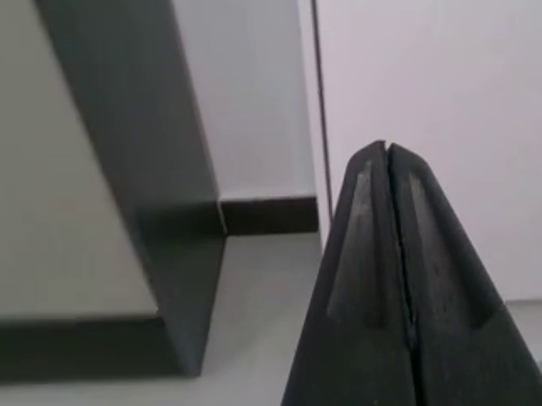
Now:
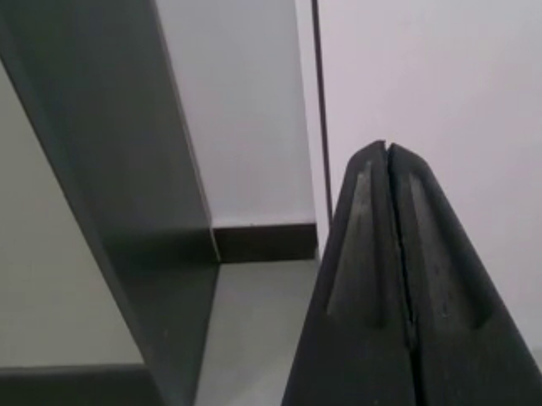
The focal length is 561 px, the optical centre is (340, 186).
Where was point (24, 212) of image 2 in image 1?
[56, 163]
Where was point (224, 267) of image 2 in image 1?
[230, 239]
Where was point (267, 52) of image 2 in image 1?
[271, 32]
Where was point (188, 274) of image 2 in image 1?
[198, 243]
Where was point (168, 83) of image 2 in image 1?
[180, 60]
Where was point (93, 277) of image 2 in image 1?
[115, 227]
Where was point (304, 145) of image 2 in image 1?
[306, 120]
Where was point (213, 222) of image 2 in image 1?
[221, 195]
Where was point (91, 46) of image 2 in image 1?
[115, 17]
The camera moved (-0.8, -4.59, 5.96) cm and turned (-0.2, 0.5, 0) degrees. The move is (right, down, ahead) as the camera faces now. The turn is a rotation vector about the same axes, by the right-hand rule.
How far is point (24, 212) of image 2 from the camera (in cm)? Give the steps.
In image 1: (56, 163)
Lens distortion: small
Without the rotation = (56, 163) rotated by (0.2, -0.5, 0) degrees = (50, 161)
Disparity in y = 161 - 212 = -51 px
Pixels from centre = 161 - 186 = -25 px
Depth = (focal length * move down - pixels from centre * move ahead) / disparity = (561 * (-4.59) - (-25) * 5.96) / (-51) = (-2574.99 - (-149)) / (-51) = -2425.99 / (-51) = 47.6 cm
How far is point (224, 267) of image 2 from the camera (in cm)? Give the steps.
In image 1: (230, 239)
Lens distortion: small
Without the rotation = (230, 239) rotated by (0.2, -0.5, 0) degrees = (225, 237)
Disparity in y = 237 - 267 = -30 px
Pixels from centre = 237 - 186 = 51 px
Depth = (focal length * move down - pixels from centre * move ahead) / disparity = (561 * (-4.59) - 51 * 5.96) / (-30) = (-2574.99 - 303.96) / (-30) = -2878.95 / (-30) = 96.0 cm
